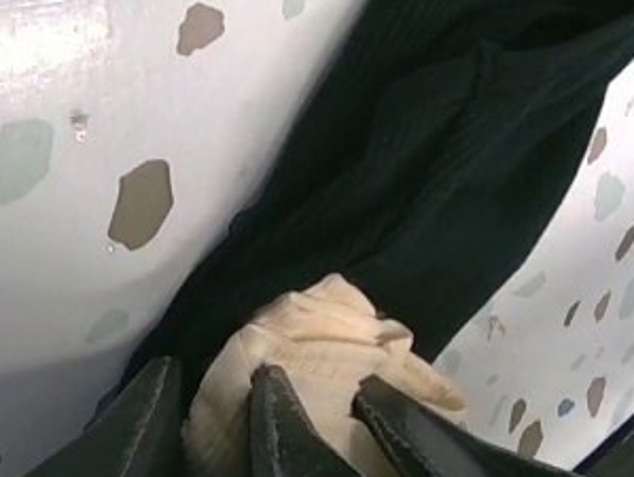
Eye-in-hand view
Can you tell me whether the surface at (628,344) or the surface at (204,66) is closer to the camera?

surface at (204,66)

Can you tell me whether the surface at (480,185) or the surface at (346,280) is closer to the camera?

surface at (346,280)

What's the range from the camera to the surface at (98,151) (mm)? Number only.

131

